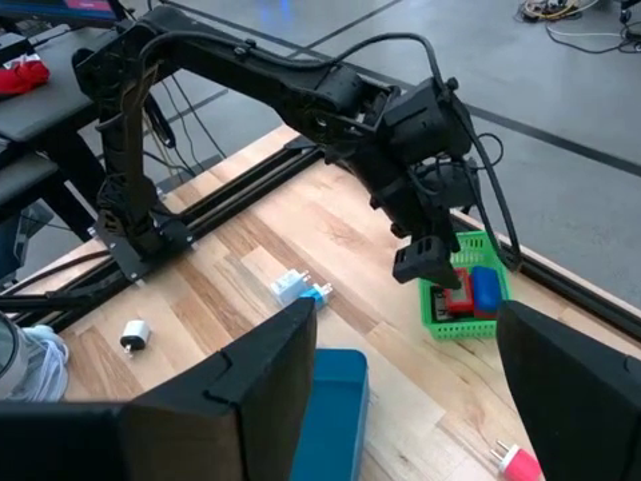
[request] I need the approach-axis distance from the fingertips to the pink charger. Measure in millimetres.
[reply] 239 millimeters.
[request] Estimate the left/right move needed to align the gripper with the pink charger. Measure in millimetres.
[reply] Right by 143 millimeters.
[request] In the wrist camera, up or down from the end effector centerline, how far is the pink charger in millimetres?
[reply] Down by 305 millimeters.
